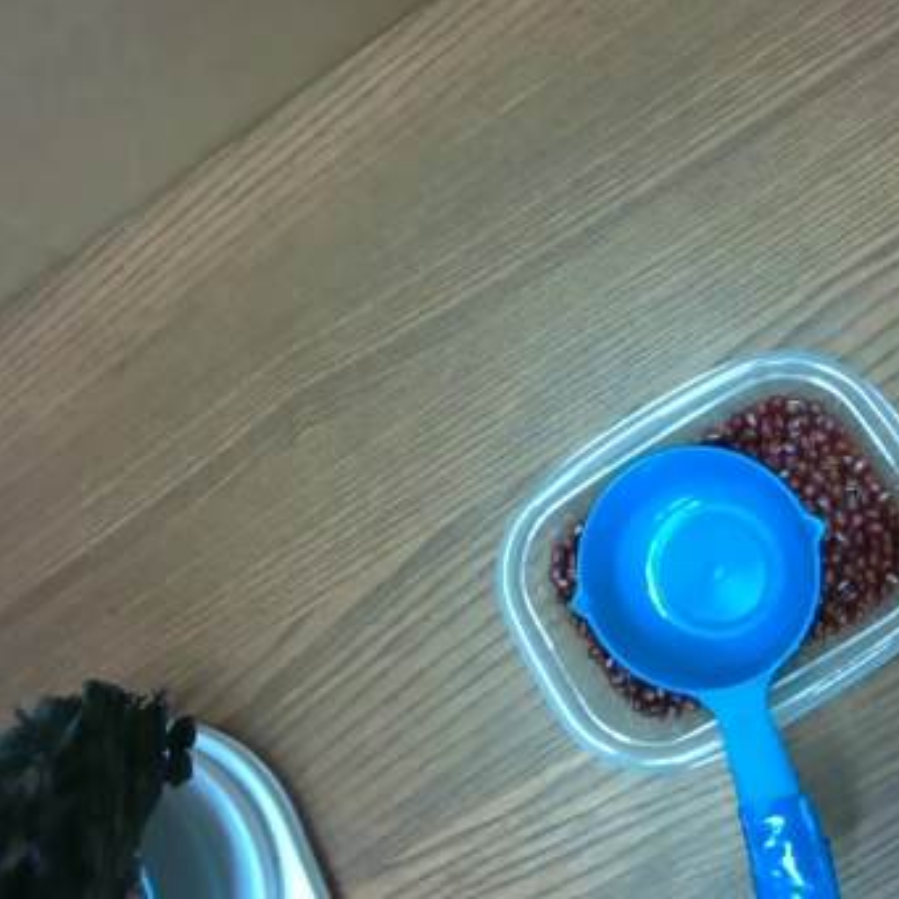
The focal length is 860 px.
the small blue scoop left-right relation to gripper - right
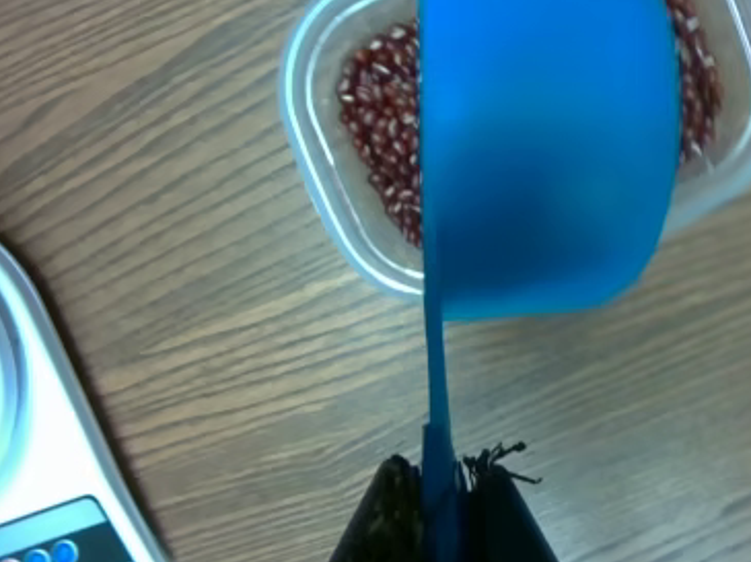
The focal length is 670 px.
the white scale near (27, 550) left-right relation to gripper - left
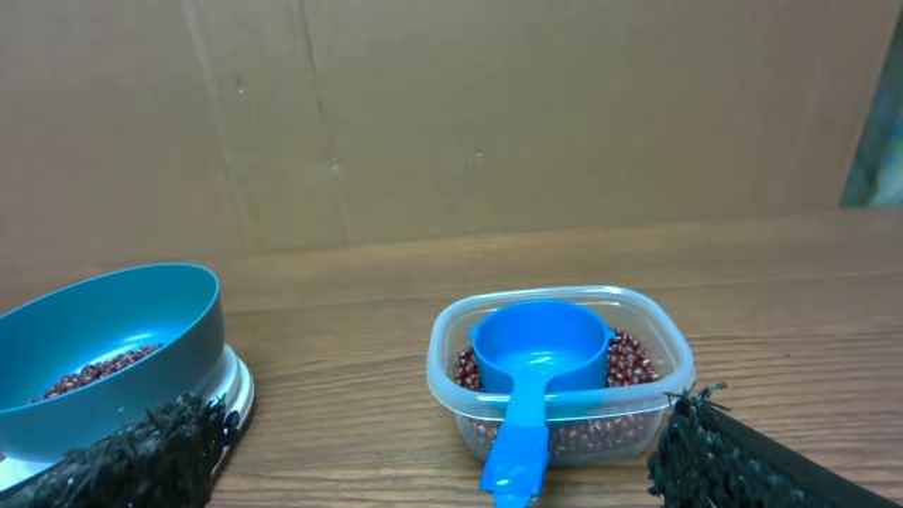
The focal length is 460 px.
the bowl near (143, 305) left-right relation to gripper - left
